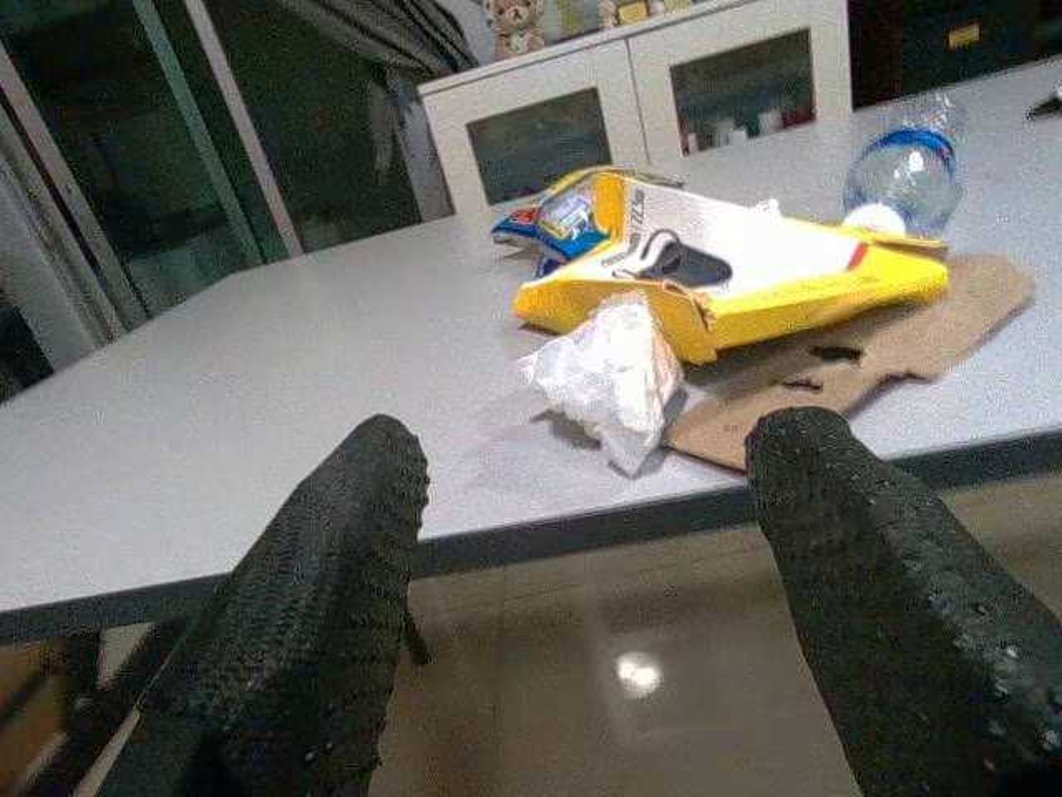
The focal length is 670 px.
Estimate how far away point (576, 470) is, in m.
0.25
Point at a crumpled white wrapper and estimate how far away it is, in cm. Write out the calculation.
Position in the image: (609, 371)
Edge pixels: (572, 421), (673, 353)
Size in pixels = √((673 - 572)² + (421 - 353)²) = 122 px
True size ≈ 4.6 cm
Distance = focal length × true size / size in pixels = 670 × 4.6 / 122 = 25.3 cm
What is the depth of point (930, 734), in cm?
6.1
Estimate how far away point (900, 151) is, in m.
0.36
